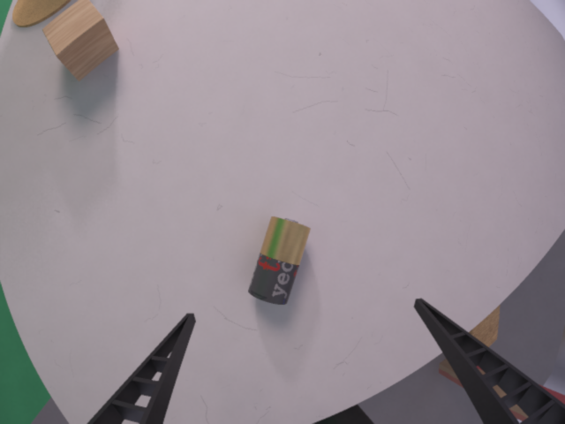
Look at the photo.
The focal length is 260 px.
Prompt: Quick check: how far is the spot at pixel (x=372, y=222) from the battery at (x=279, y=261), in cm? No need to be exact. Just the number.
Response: 9

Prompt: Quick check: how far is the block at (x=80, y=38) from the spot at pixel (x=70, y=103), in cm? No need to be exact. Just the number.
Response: 5

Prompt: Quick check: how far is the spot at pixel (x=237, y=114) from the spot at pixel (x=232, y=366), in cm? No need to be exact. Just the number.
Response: 18

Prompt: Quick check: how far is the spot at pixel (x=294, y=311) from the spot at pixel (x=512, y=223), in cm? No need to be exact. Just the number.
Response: 31

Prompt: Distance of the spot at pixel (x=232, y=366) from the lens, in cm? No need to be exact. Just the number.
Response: 17

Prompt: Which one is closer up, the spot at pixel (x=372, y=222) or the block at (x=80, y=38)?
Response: block at (x=80, y=38)

